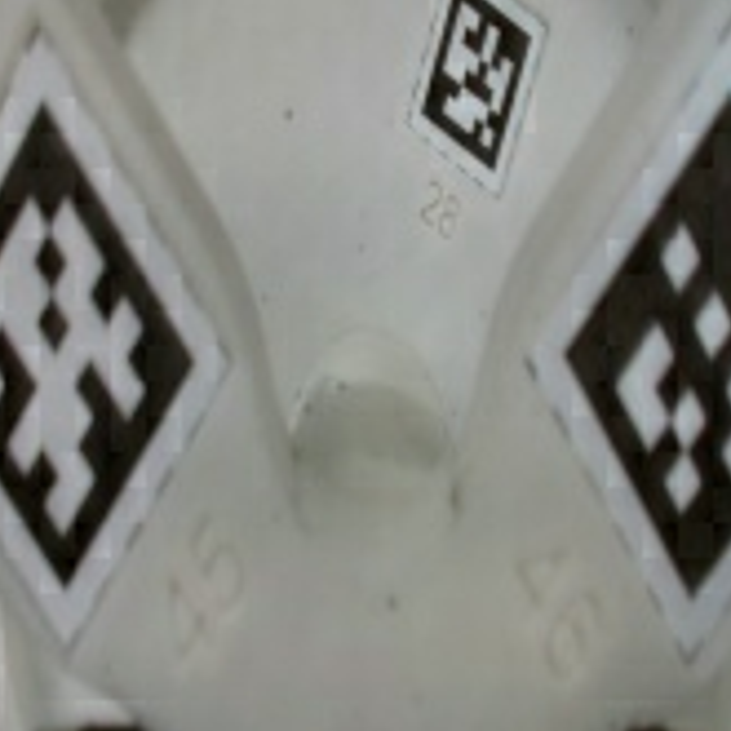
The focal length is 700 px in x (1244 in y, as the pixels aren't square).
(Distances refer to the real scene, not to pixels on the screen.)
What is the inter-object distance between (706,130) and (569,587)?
2.2 centimetres

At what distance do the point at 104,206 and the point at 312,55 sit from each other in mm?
126

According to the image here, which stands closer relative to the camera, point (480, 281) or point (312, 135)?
point (480, 281)

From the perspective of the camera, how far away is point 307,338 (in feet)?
0.476

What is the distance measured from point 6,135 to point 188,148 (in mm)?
125

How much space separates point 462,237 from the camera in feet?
0.467

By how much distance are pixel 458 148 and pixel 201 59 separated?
0.064 metres

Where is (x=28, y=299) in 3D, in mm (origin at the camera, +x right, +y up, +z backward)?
(-26, 3, -54)

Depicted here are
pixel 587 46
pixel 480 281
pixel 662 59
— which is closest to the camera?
pixel 662 59

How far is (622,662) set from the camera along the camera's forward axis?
0.058m

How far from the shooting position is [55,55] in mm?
52

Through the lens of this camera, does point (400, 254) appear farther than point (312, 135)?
No

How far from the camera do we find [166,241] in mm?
53

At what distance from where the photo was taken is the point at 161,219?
53 mm

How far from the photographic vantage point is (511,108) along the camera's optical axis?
173mm

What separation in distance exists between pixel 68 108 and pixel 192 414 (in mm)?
16

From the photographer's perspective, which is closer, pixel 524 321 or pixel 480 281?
pixel 524 321

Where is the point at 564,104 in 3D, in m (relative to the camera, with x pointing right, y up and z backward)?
(0.048, 0.035, -0.173)

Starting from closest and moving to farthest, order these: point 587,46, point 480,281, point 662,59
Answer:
point 662,59 → point 480,281 → point 587,46

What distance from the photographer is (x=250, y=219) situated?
170mm

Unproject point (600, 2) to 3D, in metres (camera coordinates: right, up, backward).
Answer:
(0.055, 0.048, -0.169)

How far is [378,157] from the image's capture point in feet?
0.528
